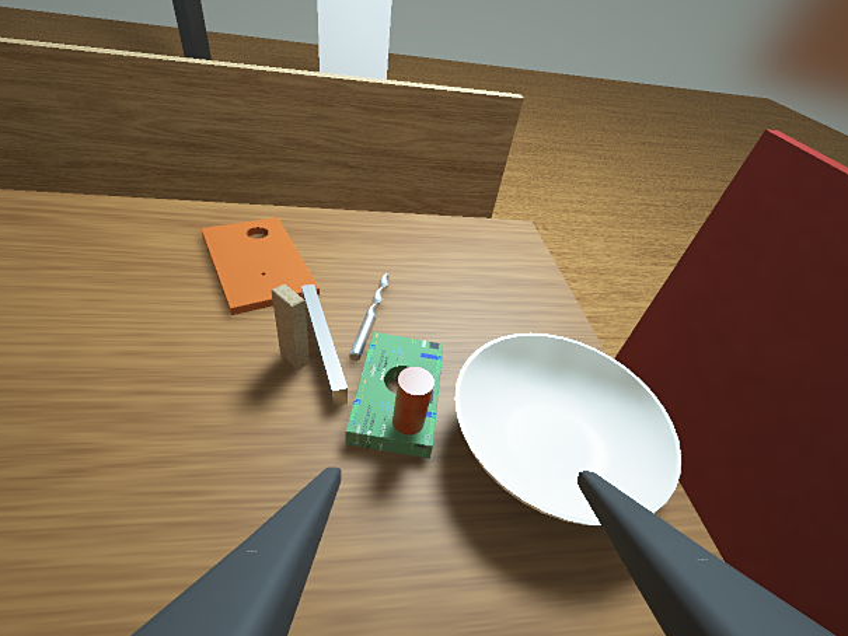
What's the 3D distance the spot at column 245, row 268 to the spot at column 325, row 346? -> 15 cm
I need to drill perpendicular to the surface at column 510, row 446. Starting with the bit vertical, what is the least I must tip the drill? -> 2 degrees
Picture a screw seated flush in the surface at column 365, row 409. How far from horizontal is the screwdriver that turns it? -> 90 degrees
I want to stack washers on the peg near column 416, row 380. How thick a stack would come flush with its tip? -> 5 cm
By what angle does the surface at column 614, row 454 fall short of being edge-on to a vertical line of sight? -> 59 degrees
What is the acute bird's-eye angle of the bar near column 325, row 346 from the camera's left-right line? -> 69 degrees
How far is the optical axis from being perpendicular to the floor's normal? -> 42 degrees
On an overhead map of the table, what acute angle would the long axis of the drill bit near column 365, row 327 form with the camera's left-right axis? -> 80 degrees
